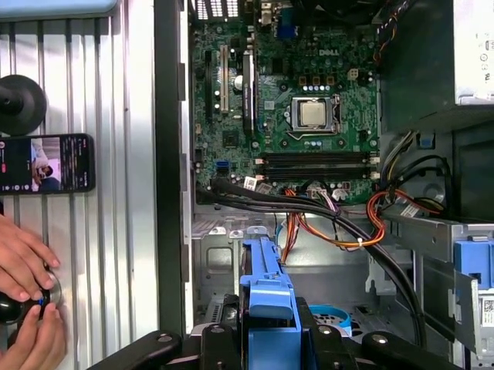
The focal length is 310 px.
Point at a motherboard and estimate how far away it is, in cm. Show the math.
Location: (285, 92)
Edge pixels: (193, 105), (376, 103)
Apparent span = √((376 − 193)² + (105 − 103)²) = 183 px
Real span ≈ 24.3 cm
Depth = focal length × real span / apparent span = 310 × 24.3 / 183 = 41.2 cm
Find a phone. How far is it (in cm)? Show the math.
Location: (47, 163)
Edge pixels: (45, 135), (48, 193)
Apparent span = √((48 − 45)² + (193 − 135)²) = 58 px
Real span ≈ 7.9 cm
Depth = focal length × real span / apparent span = 310 × 7.9 / 58 = 42.2 cm
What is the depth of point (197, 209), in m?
0.411
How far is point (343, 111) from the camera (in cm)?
40.5
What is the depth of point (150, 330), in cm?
42.7
